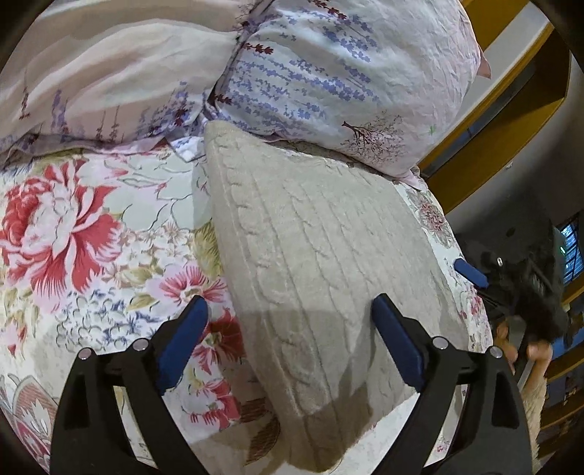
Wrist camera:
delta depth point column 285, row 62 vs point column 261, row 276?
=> Approximately 6.7 cm.
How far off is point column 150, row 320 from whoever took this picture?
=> Depth: 10.1 cm.
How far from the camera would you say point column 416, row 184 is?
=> It's about 47.2 cm away.
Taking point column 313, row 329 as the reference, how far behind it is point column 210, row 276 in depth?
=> Approximately 3.8 cm.
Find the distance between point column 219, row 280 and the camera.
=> Roughly 14.2 cm from the viewpoint.
